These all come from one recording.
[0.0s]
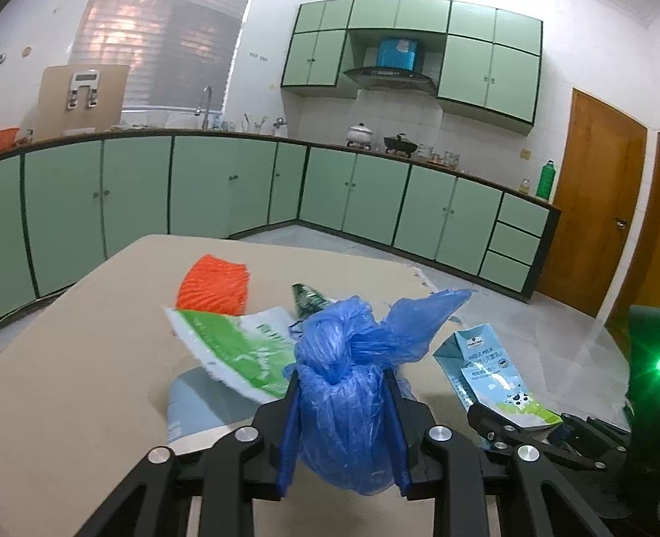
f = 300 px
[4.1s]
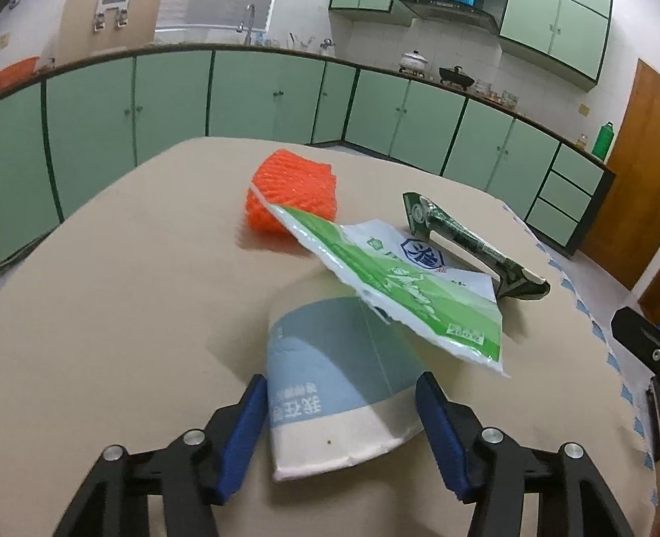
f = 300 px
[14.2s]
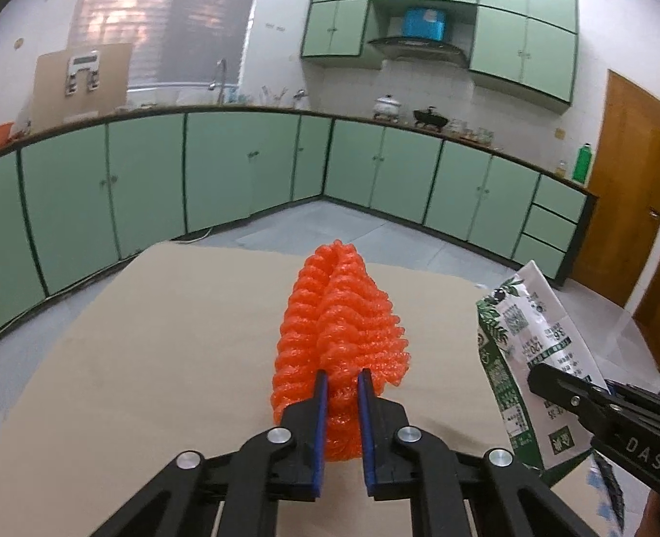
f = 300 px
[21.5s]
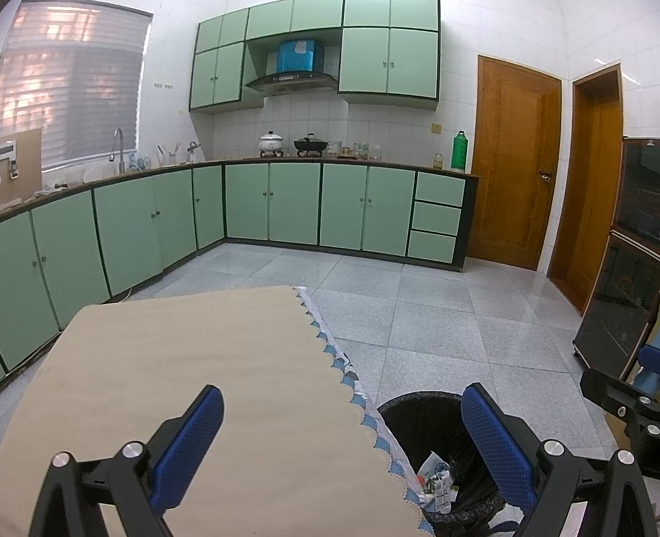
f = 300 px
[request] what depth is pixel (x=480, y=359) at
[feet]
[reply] Roughly 3.9 feet from the viewpoint.
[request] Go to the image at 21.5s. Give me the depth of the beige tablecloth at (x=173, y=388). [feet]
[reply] 1.1 feet.
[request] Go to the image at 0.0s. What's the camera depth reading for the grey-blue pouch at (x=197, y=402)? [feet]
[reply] Roughly 0.5 feet from the viewpoint.
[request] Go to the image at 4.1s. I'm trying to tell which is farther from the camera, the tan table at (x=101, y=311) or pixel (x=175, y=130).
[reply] Looks like pixel (x=175, y=130).
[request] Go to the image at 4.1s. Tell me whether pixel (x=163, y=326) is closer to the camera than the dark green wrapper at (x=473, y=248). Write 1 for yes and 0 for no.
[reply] 1
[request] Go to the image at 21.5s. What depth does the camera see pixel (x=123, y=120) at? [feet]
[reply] About 5.7 feet from the camera.
